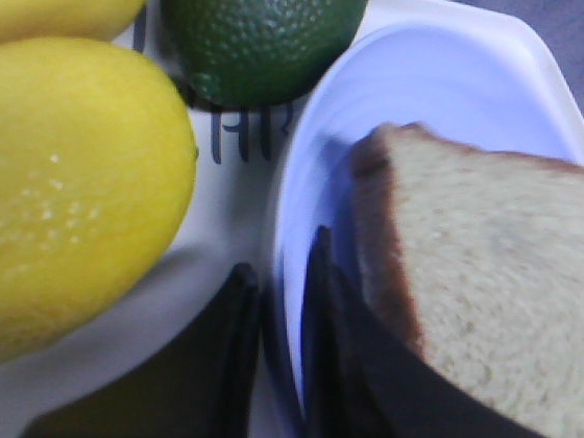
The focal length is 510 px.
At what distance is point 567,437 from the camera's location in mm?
149

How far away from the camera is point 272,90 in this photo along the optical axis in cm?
16.3

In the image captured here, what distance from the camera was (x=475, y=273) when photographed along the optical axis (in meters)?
0.153

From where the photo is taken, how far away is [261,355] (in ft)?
0.408

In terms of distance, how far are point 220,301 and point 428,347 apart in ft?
0.209

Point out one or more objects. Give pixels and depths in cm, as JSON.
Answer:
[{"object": "lime", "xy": [264, 20], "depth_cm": 14.5}, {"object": "bread", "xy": [509, 291], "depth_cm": 15.6}]

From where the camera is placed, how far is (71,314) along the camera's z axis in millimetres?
102

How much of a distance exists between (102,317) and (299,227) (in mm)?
66

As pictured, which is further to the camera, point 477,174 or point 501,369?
point 477,174

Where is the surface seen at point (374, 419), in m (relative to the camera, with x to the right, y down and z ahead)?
(0.010, 0.025, 0.066)

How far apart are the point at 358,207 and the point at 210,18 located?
0.237ft

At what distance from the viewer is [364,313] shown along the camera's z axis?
3.90 inches

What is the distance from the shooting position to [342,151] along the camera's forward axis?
0.629 ft

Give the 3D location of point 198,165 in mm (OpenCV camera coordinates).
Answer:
(-32, -18, 173)

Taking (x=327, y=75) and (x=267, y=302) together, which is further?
(x=327, y=75)

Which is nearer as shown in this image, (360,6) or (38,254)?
(38,254)

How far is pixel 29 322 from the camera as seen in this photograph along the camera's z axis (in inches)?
3.80

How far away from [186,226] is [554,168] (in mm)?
129
